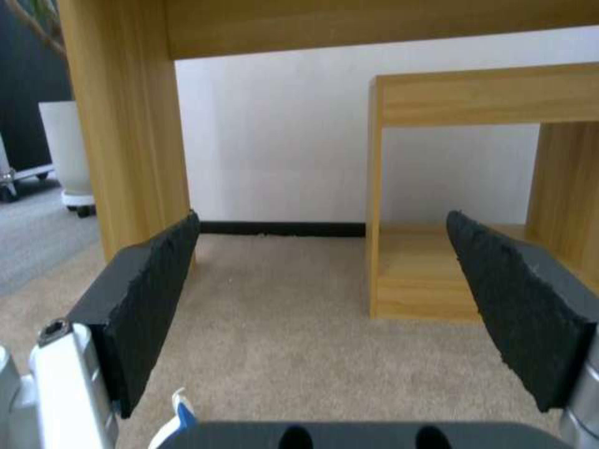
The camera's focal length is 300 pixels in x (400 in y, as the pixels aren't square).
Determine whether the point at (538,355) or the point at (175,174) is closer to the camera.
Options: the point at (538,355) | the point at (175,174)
the point at (538,355)
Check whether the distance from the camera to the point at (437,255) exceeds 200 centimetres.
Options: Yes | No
No
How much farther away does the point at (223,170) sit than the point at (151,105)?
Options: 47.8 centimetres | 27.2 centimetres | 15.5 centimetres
47.8 centimetres
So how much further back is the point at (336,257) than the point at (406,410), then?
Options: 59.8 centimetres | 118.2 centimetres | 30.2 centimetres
59.8 centimetres
